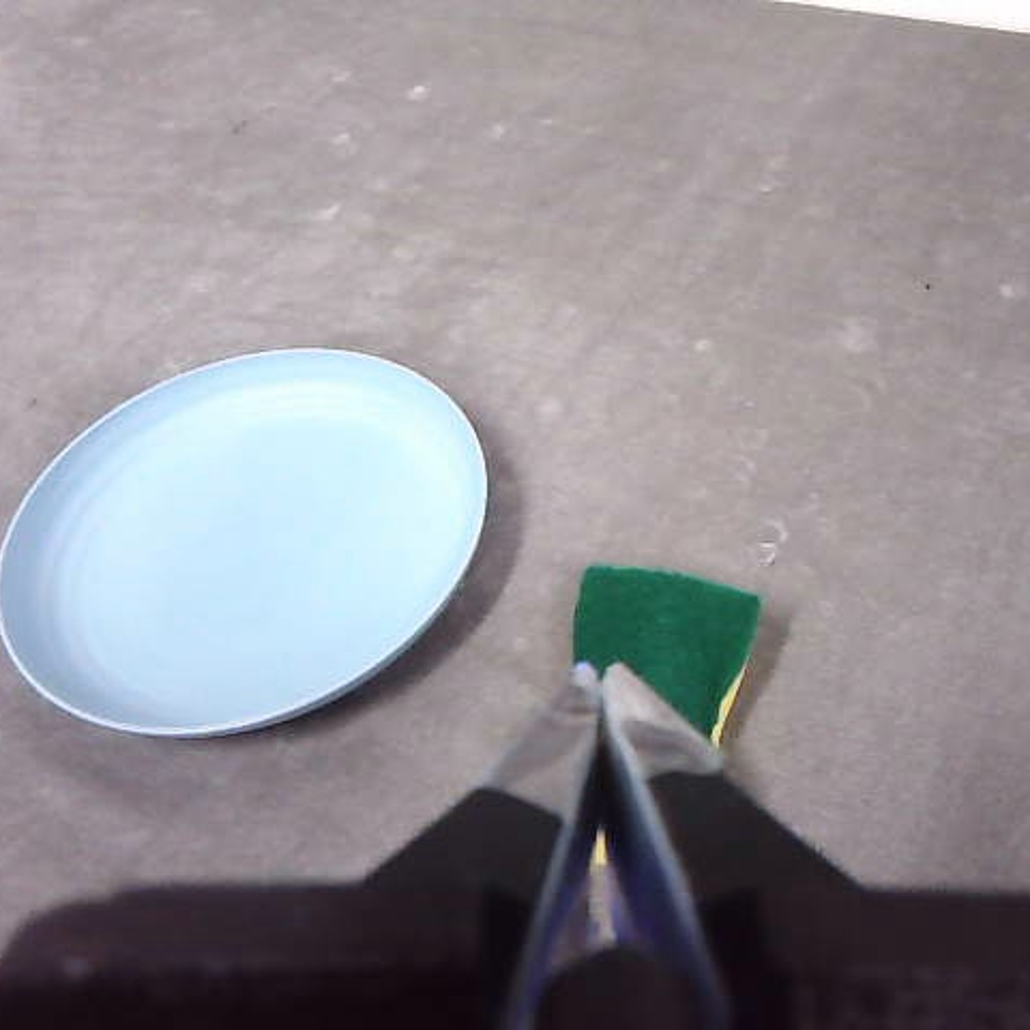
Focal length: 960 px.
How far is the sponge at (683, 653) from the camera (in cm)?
34.8
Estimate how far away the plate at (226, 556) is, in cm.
37.8
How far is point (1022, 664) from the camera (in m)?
0.37
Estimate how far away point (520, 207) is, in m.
0.57
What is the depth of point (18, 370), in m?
0.51
